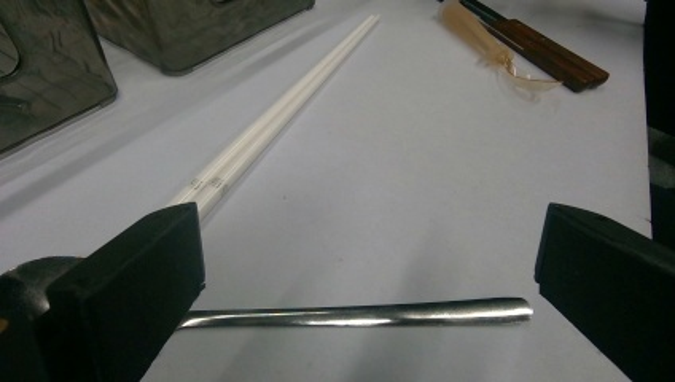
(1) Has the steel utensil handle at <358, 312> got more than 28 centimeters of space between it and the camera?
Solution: No
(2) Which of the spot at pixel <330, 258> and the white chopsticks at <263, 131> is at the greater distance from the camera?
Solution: white chopsticks at <263, 131>
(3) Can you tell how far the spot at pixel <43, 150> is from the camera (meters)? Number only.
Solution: 0.160
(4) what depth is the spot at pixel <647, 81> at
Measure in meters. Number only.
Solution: 0.299
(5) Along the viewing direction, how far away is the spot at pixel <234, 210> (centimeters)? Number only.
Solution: 15.5
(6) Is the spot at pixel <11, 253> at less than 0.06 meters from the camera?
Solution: No
